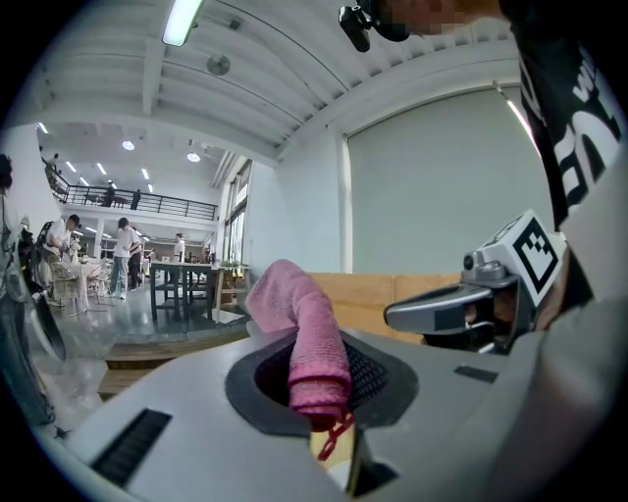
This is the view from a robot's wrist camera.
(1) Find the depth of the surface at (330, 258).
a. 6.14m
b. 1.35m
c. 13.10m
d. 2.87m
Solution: b
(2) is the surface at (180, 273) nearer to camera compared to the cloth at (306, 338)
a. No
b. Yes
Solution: a
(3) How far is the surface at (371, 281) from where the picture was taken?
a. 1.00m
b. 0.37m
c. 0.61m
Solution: a
